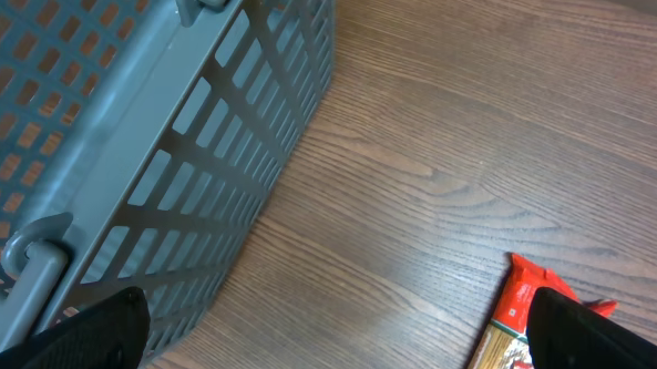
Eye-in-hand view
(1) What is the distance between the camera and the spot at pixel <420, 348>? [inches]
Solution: approximately 13.5 inches
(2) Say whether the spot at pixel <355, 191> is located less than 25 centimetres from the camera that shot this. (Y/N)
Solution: N
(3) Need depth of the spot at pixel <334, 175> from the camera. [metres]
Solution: approximately 0.385 metres
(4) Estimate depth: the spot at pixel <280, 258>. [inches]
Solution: approximately 14.8 inches
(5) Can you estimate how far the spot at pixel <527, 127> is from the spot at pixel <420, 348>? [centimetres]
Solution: approximately 24.8 centimetres
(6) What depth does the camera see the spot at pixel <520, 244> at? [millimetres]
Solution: approximately 349 millimetres
